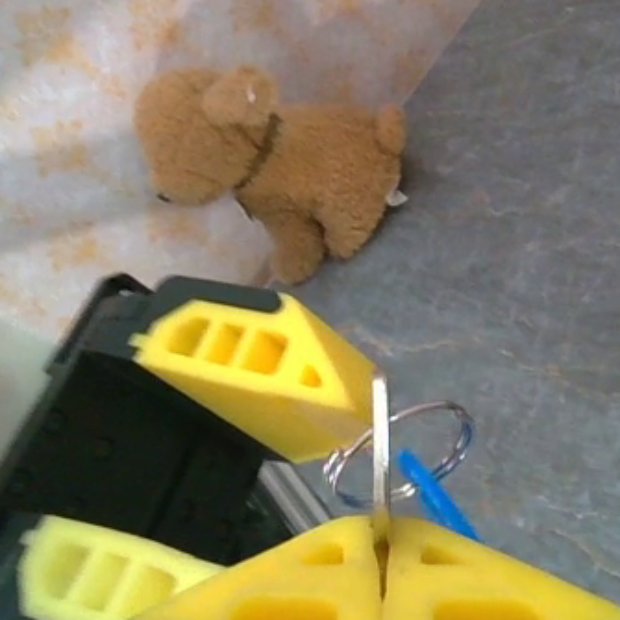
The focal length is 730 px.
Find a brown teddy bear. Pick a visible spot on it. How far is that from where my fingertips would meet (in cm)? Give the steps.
Where the fingertips would meet: pixel (391, 554), depth ≈ 9.3 cm
Brown teddy bear: pixel (313, 173), depth ≈ 62.7 cm
Ahead = object depth − fingertip depth = 62.7 − 9.3 = 53.4 cm
Right of the fingertips ≈ -6.5 cm
Down from the fingertips ≈ -13.0 cm
Straight-line distance = √(ahead² + right² + down²) = √(53.4² + (-6.5)² + (-13.0)²) = 55.3 cm
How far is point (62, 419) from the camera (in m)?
0.179
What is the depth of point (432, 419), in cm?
53.6
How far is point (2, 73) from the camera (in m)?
0.596
